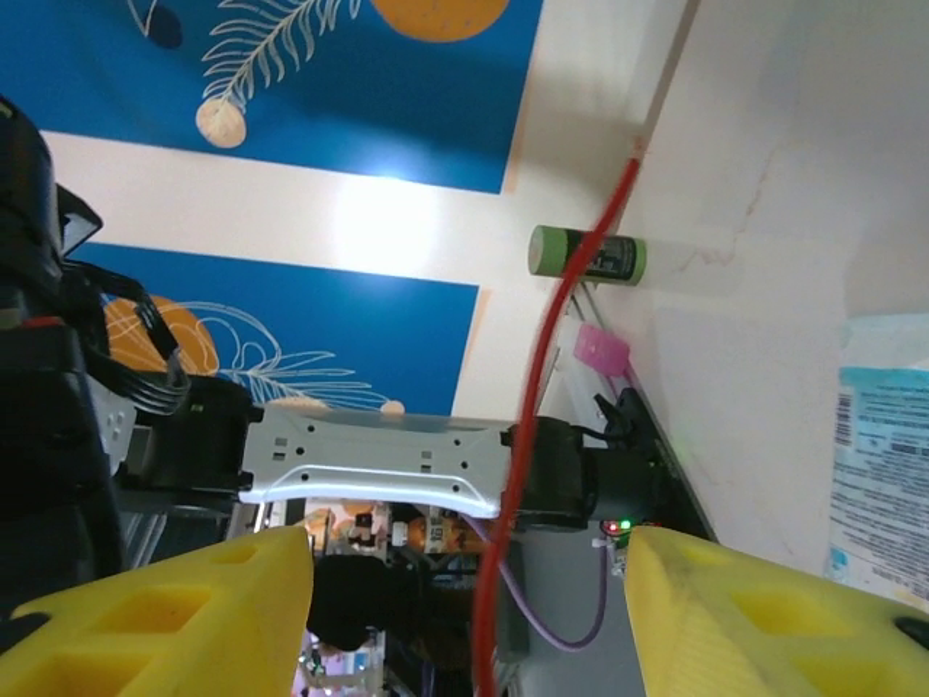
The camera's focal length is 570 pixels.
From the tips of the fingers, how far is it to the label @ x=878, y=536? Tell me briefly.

The gap is 27.2 centimetres.

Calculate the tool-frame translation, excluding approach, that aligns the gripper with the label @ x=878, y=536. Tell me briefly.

Move 19.7 centimetres to the right and 13.0 centimetres down.

